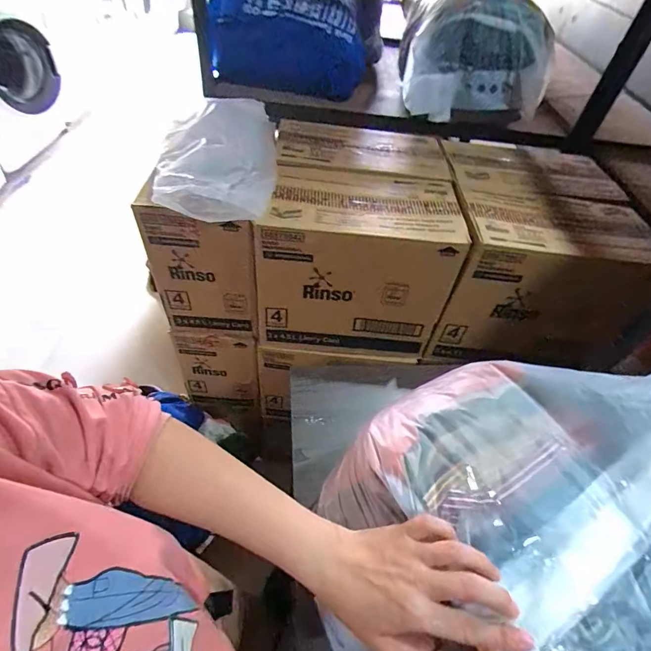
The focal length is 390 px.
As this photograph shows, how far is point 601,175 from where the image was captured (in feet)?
3.027

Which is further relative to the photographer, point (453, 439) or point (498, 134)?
point (498, 134)

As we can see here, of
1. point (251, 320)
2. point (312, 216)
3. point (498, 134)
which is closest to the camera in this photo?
point (312, 216)

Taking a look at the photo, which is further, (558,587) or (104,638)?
(558,587)

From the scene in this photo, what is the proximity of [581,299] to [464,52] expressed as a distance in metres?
0.641

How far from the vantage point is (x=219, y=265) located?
78.2cm

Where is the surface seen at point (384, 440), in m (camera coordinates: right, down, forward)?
(0.060, 0.118, 0.403)

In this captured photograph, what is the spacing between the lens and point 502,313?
0.830m

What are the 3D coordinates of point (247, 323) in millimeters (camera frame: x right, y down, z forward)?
(-181, -5, 906)

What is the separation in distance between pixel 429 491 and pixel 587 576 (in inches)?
5.39

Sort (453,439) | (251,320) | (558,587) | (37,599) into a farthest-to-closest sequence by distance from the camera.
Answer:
(251,320)
(453,439)
(558,587)
(37,599)

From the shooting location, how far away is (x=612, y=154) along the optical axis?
1121 mm

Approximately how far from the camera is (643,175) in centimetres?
108.7

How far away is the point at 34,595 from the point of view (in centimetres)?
20.7

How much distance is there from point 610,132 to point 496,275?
72.8cm

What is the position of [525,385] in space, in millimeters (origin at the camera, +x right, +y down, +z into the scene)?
(232, 70, 455)

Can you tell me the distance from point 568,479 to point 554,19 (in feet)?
8.874

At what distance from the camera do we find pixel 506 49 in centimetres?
92.4

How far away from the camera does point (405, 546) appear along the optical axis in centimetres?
33.5

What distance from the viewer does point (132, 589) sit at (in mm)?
253

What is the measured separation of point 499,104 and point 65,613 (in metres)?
1.217

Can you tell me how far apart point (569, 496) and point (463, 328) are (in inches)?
21.10

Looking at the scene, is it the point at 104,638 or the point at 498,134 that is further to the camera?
the point at 498,134
